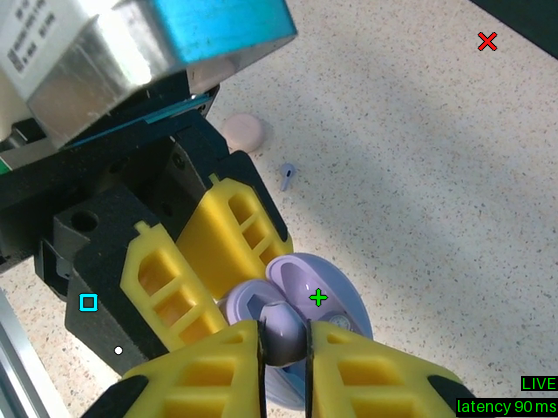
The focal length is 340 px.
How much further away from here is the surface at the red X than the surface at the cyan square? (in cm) roughly 38.5 cm
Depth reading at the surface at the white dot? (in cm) roughly 9.6 cm
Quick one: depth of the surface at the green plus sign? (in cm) roughly 11.5 cm
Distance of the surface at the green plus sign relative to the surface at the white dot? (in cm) roughly 6.3 cm
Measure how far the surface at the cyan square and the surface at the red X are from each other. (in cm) roughly 57.7 cm
